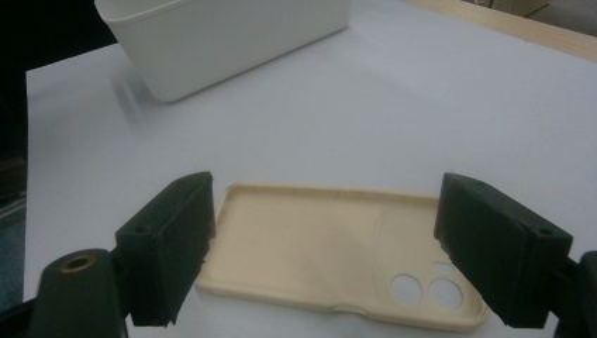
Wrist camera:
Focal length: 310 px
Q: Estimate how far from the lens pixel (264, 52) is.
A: 35.2 centimetres
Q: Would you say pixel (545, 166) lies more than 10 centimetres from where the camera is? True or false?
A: true
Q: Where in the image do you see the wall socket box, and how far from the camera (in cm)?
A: not found
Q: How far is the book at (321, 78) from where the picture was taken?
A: not visible
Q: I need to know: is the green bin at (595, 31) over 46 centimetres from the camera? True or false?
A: not found
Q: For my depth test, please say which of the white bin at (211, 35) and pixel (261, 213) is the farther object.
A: the white bin at (211, 35)
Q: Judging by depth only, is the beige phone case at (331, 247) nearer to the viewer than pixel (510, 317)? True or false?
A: false
